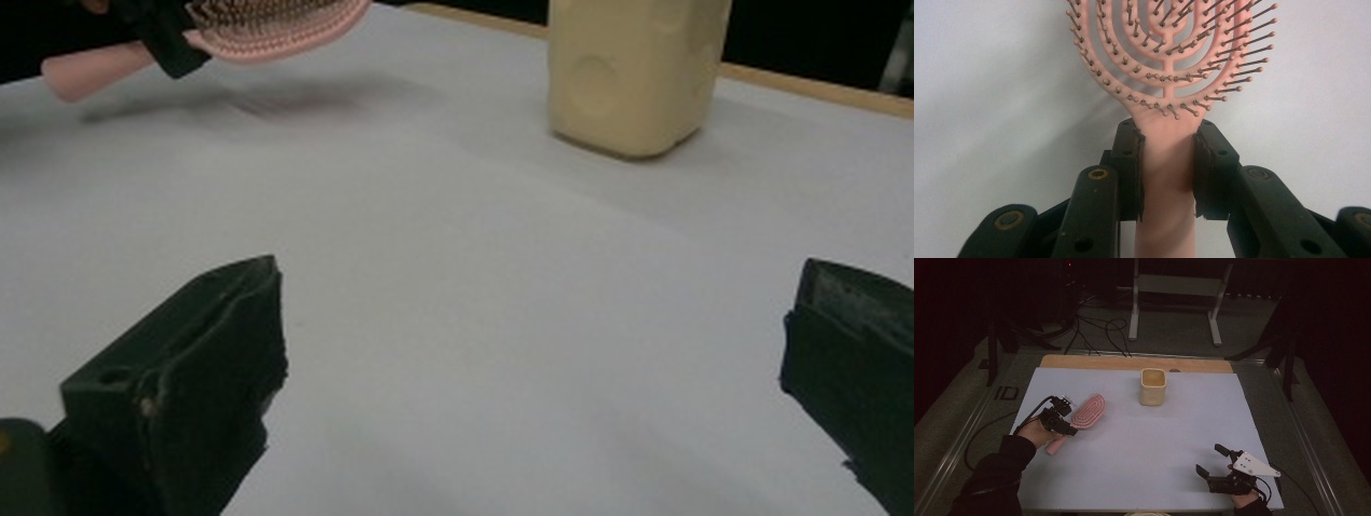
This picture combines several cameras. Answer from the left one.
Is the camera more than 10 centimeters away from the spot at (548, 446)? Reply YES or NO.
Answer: YES
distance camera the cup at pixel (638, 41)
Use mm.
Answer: 295 millimeters
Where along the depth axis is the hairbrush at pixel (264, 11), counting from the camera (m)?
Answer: 0.392 meters
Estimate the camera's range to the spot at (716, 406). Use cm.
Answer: 19.4 centimeters
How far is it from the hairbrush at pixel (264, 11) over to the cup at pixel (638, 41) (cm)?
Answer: 24.5 centimeters
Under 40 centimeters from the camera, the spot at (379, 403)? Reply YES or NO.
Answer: YES
